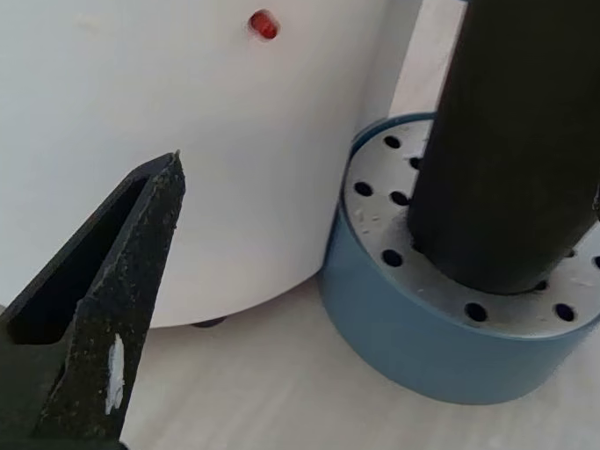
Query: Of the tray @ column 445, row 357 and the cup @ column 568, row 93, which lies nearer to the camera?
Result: The cup
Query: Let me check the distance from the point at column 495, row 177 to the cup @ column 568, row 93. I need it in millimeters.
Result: 36 mm
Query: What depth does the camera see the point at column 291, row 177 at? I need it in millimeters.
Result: 182 mm
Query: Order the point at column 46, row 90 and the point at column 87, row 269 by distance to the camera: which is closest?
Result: The point at column 87, row 269
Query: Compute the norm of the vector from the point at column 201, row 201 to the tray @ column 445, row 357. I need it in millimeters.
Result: 105 mm
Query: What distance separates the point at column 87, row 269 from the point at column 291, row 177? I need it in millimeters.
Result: 92 mm
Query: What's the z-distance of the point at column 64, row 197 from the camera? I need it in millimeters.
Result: 168 mm
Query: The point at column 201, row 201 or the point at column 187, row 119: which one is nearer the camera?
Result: The point at column 187, row 119
